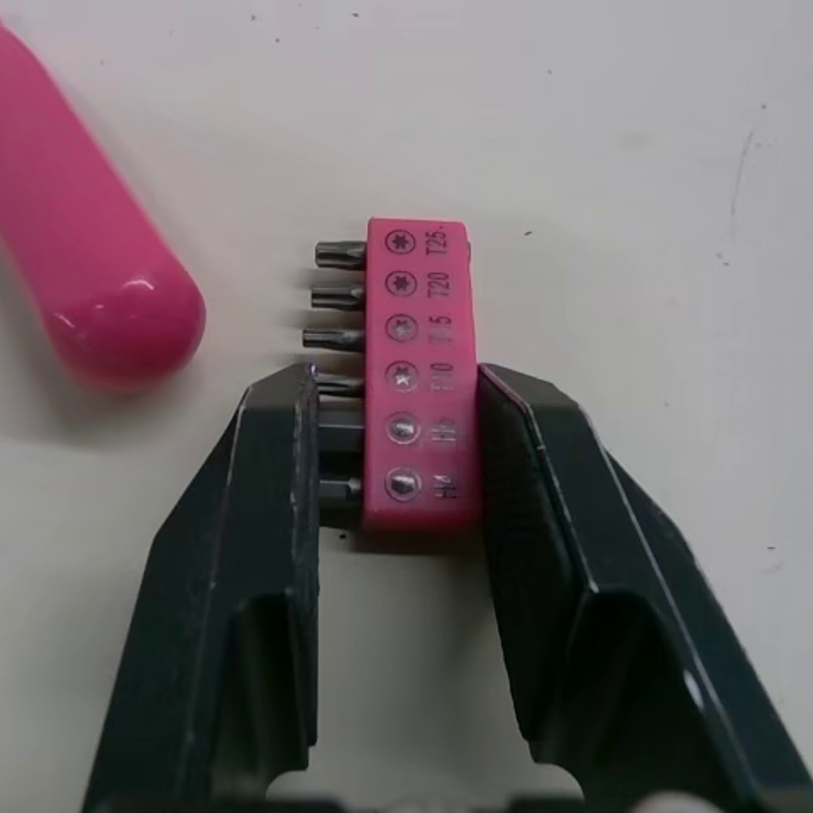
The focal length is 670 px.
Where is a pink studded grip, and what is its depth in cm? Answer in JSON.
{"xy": [420, 464], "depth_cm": 8.7}
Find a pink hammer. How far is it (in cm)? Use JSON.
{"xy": [121, 304], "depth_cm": 8.8}
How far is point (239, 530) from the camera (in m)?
0.063
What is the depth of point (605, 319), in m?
0.106
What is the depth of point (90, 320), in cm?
8.8
